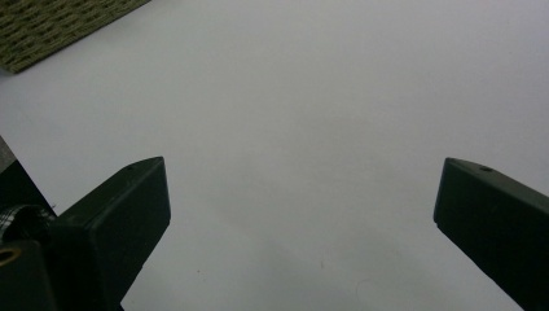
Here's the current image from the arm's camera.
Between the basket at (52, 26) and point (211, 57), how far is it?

204 mm

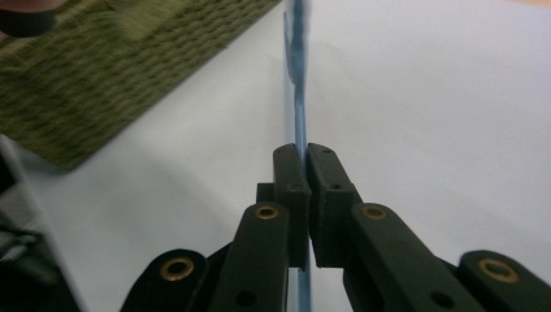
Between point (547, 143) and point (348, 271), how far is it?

241 mm

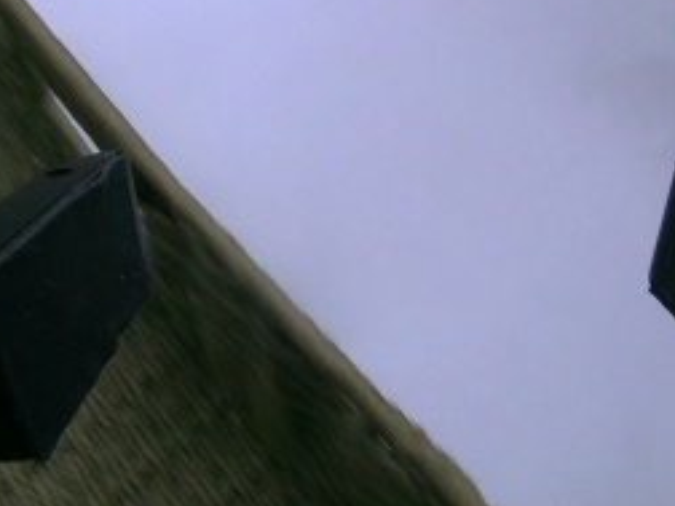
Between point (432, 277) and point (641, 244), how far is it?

137 mm

